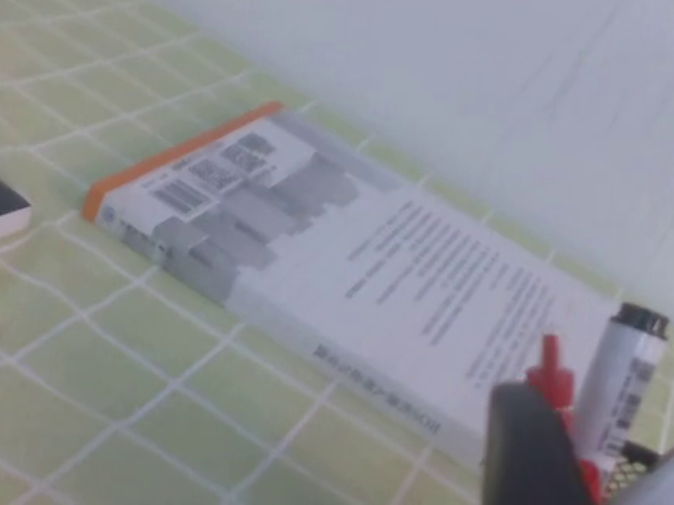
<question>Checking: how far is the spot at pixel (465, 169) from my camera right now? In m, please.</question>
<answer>About 0.626 m.</answer>
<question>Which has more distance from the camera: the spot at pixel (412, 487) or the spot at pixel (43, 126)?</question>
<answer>The spot at pixel (43, 126).</answer>
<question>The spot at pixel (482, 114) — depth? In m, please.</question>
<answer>Roughly 0.612 m.</answer>
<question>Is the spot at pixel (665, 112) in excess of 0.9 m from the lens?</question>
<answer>No</answer>
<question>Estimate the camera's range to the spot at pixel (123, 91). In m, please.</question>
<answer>0.543 m, roughly.</answer>
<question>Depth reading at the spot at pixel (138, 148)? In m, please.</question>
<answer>It's 0.496 m away.</answer>
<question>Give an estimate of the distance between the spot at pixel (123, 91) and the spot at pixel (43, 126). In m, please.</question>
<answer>Somewhere around 0.078 m.</answer>
